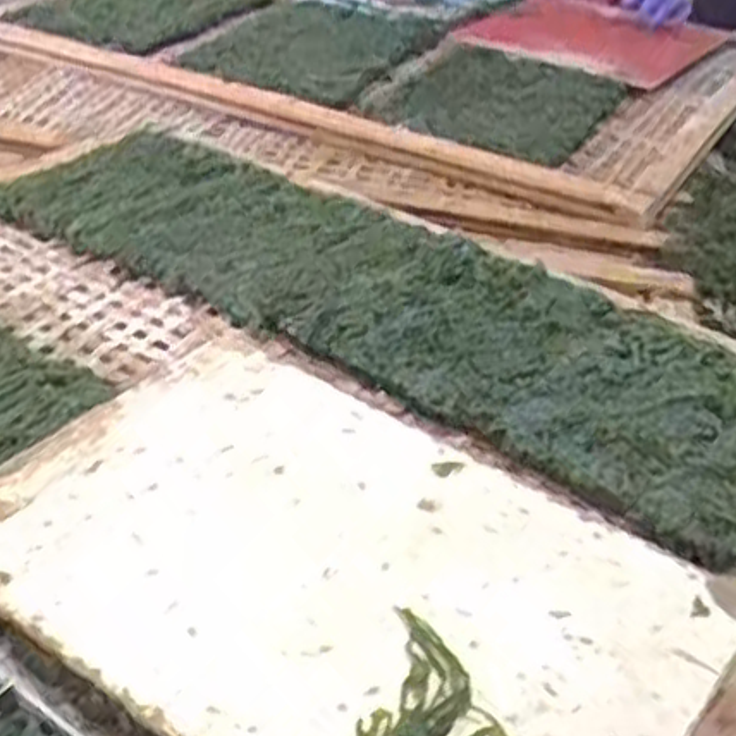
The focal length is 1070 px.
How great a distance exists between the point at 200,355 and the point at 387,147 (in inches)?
21.35

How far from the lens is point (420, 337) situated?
30.27 inches

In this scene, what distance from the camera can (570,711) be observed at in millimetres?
511

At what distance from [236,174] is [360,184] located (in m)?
0.221

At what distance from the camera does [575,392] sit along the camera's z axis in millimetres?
741

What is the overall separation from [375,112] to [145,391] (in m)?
0.659

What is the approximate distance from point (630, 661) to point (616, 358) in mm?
294

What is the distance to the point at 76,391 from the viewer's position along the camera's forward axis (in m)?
0.689

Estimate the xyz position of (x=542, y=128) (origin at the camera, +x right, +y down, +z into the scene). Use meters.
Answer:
(0.198, -0.272, 1.243)

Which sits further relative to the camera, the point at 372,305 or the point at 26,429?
the point at 372,305

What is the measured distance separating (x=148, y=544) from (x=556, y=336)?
370mm

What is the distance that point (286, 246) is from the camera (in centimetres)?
87.4

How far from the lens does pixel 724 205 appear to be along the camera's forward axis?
113.5 cm

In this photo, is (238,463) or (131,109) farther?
(131,109)

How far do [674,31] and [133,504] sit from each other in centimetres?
131.8

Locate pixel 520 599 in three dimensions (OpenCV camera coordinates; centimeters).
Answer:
(8.0, 12.2, 56.7)

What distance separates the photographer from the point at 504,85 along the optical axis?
134.6 cm

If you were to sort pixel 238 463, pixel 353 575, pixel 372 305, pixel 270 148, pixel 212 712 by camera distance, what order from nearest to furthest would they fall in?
pixel 212 712 → pixel 353 575 → pixel 238 463 → pixel 372 305 → pixel 270 148

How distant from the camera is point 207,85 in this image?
1.292 meters

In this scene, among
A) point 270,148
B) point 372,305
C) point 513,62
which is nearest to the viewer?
point 372,305

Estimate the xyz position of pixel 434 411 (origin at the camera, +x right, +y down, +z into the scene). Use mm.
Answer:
(44, 29, 715)

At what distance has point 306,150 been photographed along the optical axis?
1.224 meters

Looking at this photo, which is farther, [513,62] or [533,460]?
[513,62]
